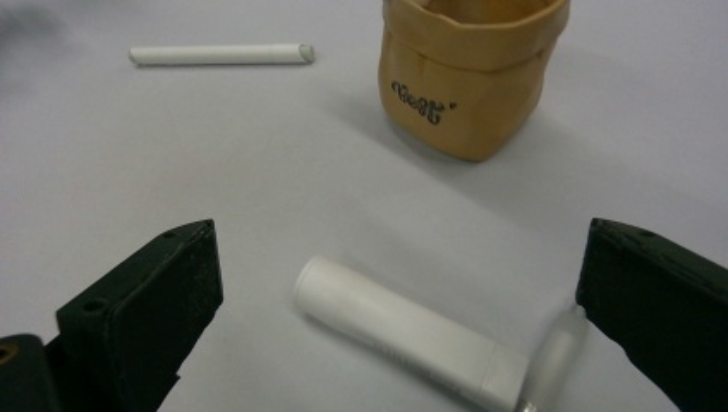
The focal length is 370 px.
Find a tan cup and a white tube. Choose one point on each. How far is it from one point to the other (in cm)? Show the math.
Tan cup: pixel (466, 47), depth ≈ 14.2 cm
White tube: pixel (363, 309), depth ≈ 13.8 cm
Offset across the image ≈ 10.7 cm
Depth offset = 14.2 − 13.8 = 0.4 cm
Straight-line distance = √(offset across the image² + depth offset²) = √(10.7² + 0.4²) = 10.7 cm
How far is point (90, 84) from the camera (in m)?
0.281
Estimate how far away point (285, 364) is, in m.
0.152
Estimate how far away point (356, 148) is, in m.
0.211
